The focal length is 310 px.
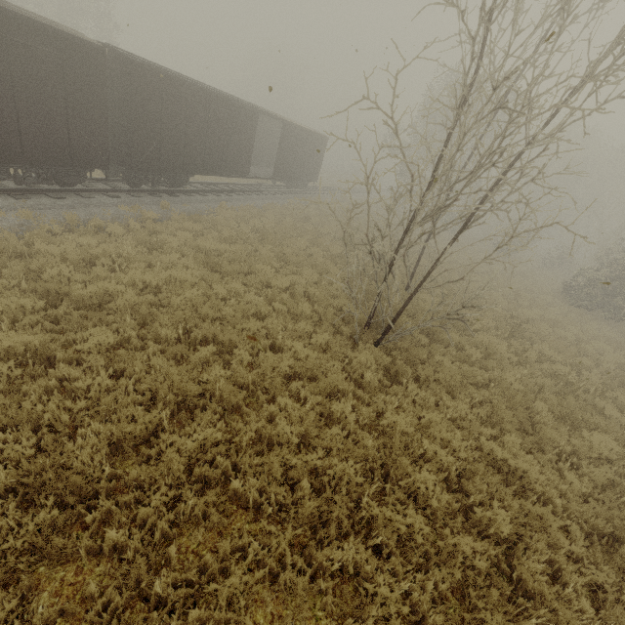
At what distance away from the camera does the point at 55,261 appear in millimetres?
7520

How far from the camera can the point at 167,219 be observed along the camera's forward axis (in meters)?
13.2

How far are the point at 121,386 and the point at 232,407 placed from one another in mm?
1860

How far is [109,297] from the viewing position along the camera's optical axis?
7297 mm

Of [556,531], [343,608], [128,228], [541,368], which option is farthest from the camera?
[128,228]

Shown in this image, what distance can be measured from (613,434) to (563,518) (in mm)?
4083

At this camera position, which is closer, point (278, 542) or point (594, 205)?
point (278, 542)

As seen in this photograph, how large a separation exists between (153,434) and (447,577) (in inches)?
182

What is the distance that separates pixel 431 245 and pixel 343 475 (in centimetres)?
2207

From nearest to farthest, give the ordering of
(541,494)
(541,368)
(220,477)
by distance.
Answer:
(220,477) < (541,494) < (541,368)

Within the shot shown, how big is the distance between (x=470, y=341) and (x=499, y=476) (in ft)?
17.7

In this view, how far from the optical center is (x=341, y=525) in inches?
177

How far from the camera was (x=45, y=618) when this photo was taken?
114 inches

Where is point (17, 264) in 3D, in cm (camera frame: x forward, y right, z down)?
(750, -709, -116)

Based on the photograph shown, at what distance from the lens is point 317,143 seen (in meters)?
25.2

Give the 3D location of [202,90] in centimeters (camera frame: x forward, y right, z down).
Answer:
(1367, -481, -972)

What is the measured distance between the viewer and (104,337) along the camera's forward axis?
5703 mm

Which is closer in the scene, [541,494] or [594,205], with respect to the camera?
[541,494]

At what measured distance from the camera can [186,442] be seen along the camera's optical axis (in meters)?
4.53

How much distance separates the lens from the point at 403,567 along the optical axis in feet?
13.3

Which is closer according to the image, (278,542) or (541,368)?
(278,542)
